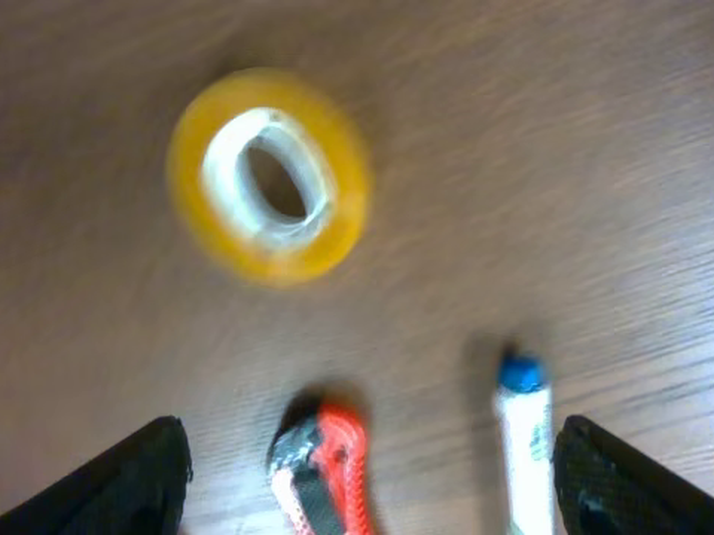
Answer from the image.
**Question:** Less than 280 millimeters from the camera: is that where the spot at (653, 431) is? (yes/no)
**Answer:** yes

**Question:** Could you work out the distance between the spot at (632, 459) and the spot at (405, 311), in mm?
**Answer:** 95

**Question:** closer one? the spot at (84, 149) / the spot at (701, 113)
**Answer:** spot at (701, 113)

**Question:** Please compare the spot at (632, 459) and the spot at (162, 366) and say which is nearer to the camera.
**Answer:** spot at (632, 459)

